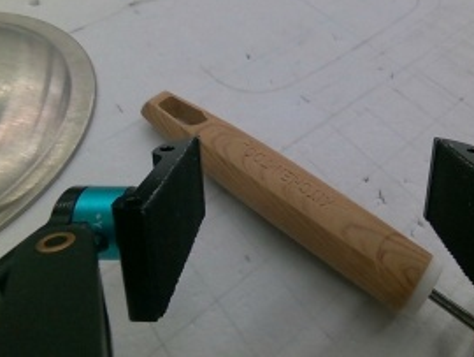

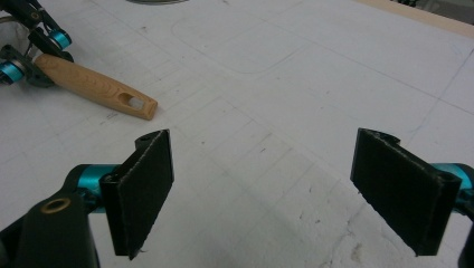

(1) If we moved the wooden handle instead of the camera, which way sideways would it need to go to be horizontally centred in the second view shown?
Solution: right
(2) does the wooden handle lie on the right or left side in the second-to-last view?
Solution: right
